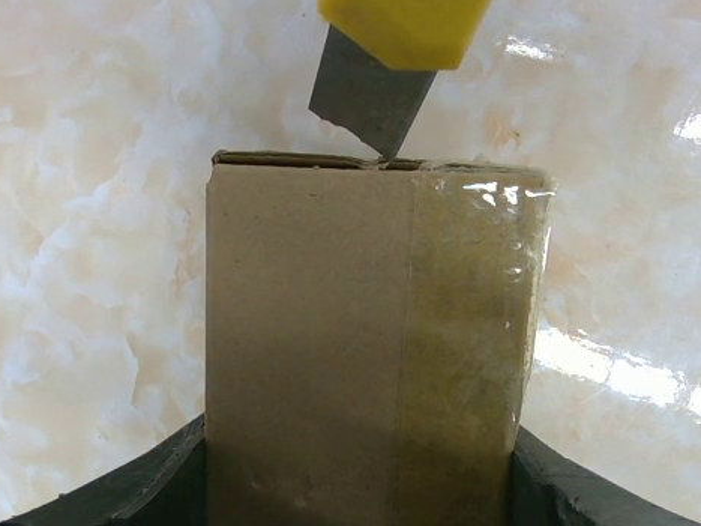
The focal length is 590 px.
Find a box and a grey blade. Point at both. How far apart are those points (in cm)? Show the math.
Box: at (373, 286), depth ≈ 10.6 cm
Grey blade: at (368, 98), depth ≈ 9.2 cm
Offset in the image plane ≈ 2.8 cm
Depth offset = 10.6 - 9.2 = 1.4 cm
Straight-line distance = √(offset in the image plane² + depth offset²) = √(2.8² + 1.4²) = 3.1 cm
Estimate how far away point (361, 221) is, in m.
0.105
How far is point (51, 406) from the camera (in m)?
0.235
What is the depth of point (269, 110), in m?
0.207
